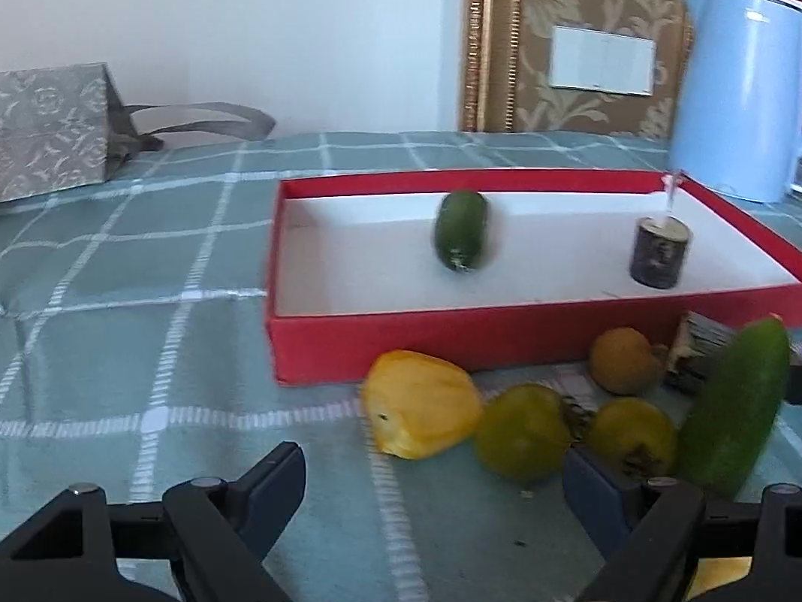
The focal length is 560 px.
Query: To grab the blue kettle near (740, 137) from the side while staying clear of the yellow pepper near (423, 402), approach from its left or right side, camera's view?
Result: right
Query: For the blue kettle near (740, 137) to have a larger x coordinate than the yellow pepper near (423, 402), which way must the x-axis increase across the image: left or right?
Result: right
